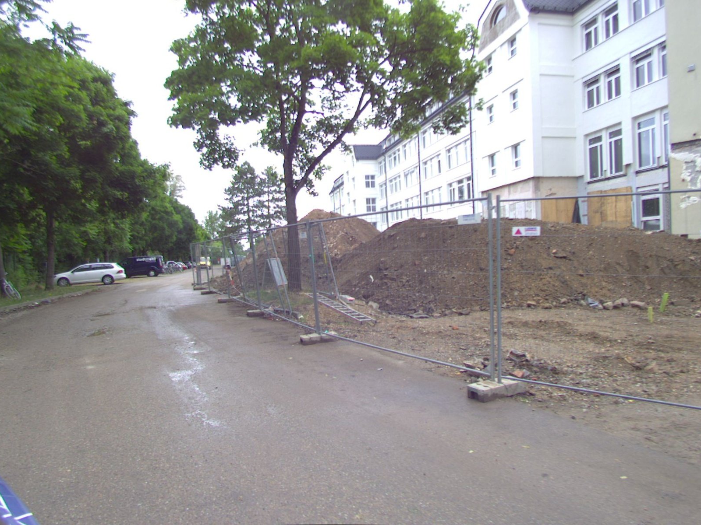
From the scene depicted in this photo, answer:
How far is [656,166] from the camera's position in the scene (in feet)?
85.4

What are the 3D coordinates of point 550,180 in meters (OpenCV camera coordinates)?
(13.98, -5.64, 31.22)

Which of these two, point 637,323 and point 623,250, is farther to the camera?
point 623,250

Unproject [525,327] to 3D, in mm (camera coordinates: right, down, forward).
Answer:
(3070, 1113, 7788)

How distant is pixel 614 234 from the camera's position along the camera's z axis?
11.9m

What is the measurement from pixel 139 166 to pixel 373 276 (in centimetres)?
1576

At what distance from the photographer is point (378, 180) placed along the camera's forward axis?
74.1 meters

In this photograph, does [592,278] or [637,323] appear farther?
[592,278]

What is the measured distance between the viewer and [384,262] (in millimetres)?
13394

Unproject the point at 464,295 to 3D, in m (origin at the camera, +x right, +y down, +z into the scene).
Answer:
(2.74, 0.79, 10.65)

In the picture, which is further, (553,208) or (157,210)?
(157,210)

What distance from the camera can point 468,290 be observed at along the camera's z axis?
1075 centimetres

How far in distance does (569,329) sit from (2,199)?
17693 millimetres

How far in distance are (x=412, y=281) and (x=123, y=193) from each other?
15.6m

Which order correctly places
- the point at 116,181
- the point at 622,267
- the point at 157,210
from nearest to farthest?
1. the point at 622,267
2. the point at 116,181
3. the point at 157,210

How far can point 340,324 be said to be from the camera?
28.6 ft

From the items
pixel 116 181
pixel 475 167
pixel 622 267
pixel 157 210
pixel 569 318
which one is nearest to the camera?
pixel 569 318

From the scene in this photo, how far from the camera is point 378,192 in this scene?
74688 mm

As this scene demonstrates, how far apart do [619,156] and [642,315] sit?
96.5ft

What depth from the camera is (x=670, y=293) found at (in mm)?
8841

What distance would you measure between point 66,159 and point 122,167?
3.37 meters

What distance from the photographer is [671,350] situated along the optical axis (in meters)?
5.98

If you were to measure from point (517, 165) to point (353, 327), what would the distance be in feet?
95.7
